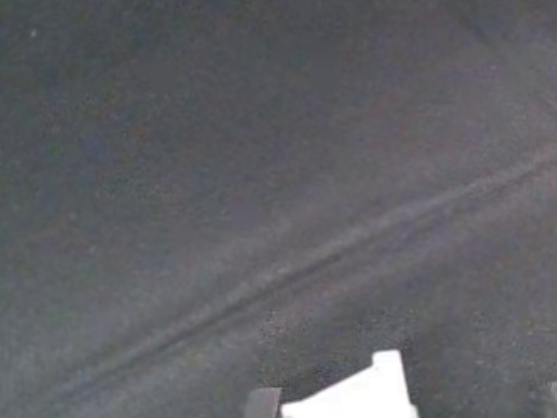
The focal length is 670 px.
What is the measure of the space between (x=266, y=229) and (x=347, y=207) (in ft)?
0.10

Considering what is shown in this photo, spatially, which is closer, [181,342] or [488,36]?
[181,342]

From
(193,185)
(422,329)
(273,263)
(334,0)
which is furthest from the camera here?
(334,0)

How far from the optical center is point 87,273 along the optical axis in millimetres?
244

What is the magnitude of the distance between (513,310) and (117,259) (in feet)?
0.45

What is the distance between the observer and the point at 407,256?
0.23m

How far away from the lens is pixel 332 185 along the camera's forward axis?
0.25 m

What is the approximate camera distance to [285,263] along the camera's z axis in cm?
23.4

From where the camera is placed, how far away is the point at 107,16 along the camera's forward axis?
1.005 feet

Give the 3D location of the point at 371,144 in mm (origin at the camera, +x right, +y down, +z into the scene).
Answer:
(36, -25, 253)

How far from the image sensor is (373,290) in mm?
224

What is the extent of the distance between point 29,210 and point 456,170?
0.16 m

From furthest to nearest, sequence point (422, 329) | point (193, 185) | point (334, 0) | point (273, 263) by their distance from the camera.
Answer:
point (334, 0) > point (193, 185) > point (273, 263) > point (422, 329)

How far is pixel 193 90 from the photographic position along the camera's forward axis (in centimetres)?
27.8

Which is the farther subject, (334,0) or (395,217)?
(334,0)

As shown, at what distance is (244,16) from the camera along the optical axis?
0.30 meters

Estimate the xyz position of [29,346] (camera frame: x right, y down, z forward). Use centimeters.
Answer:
(-8.1, 4.5, 23.4)

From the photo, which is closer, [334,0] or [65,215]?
[65,215]

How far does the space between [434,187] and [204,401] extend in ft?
0.35

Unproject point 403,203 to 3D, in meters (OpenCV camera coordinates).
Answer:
(0.046, -0.002, 0.239)

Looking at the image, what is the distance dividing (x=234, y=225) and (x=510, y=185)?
0.10 metres

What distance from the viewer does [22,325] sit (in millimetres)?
238

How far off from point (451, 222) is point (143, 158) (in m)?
0.12
